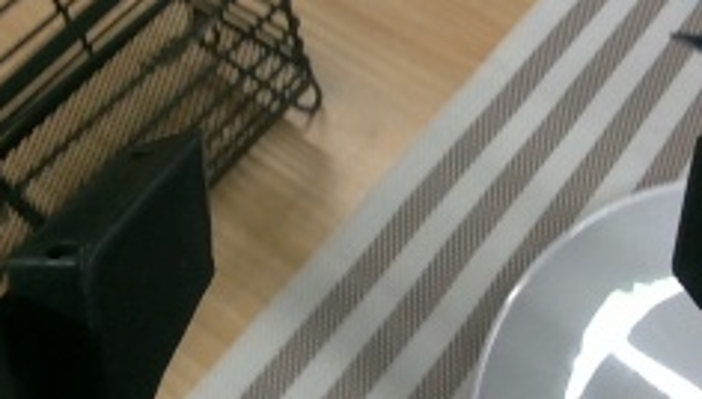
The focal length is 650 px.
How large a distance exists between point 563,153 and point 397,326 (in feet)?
0.321

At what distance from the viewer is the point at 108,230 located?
0.071 meters

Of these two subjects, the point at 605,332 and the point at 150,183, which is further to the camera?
the point at 605,332

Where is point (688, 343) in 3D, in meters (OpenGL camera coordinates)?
(0.115, -0.049, -0.218)

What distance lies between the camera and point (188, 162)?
8.9 cm

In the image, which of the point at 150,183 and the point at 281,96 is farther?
the point at 281,96

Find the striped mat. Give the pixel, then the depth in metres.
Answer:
(525, 174), 0.256 metres

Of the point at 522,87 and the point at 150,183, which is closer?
the point at 150,183

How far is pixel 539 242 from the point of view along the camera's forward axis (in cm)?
24.3

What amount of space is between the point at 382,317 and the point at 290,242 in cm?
4.6

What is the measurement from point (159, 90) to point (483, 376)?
7.34 inches

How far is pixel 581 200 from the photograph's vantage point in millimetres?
249

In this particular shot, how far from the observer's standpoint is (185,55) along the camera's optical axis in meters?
0.300

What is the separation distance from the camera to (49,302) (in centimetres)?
6.7

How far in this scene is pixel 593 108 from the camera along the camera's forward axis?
0.267 meters

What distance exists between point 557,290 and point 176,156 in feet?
0.544

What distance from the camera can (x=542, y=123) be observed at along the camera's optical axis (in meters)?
0.267

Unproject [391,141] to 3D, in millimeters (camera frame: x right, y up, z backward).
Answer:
(17, 25, -270)
